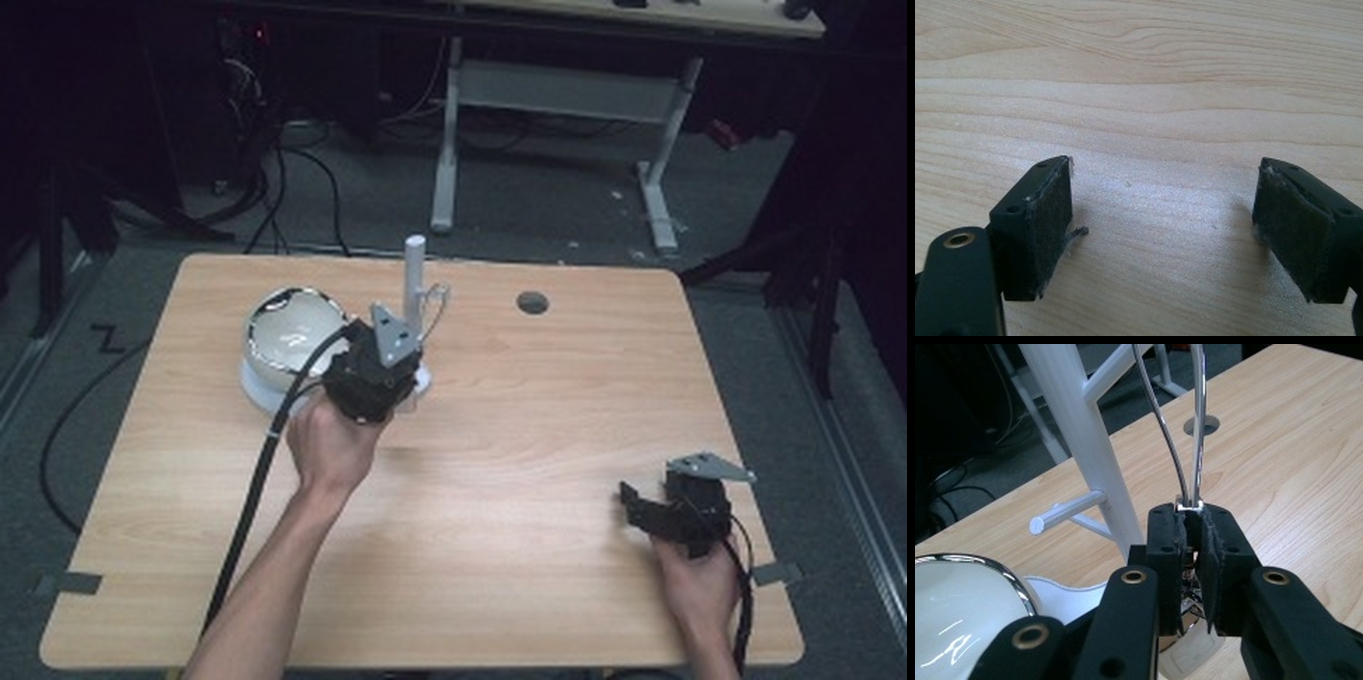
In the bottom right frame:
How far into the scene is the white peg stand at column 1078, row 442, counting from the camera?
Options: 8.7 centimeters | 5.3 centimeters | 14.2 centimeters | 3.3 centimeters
14.2 centimeters
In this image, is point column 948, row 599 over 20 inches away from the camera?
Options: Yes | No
No
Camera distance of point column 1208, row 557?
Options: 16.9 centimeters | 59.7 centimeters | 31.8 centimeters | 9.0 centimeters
9.0 centimeters
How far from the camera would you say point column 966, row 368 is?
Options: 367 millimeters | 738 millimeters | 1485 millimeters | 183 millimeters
1485 millimeters
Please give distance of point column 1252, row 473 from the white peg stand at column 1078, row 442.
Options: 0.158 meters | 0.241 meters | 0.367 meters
0.241 meters
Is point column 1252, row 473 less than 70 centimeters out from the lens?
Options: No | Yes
Yes
